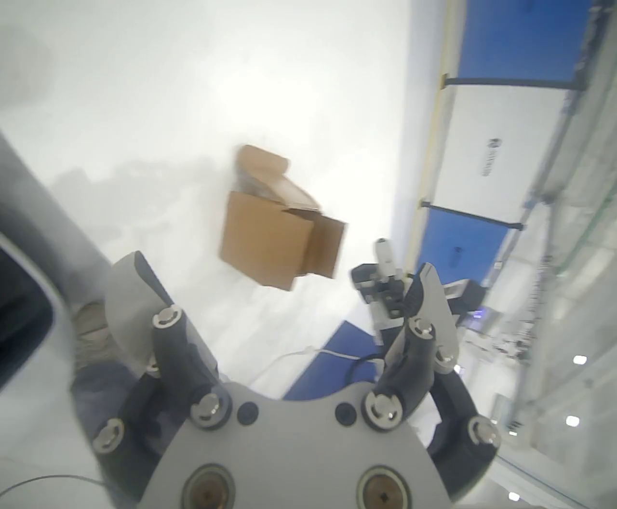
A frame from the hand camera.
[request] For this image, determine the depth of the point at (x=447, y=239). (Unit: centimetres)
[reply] 324.9 cm
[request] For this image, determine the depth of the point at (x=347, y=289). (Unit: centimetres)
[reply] 63.3 cm
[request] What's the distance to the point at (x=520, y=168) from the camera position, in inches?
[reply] 88.1 in
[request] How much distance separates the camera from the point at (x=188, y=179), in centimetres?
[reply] 22.1 cm
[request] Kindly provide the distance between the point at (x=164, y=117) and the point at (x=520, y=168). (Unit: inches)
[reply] 127.7 in
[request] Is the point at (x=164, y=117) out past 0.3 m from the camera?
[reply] Nope
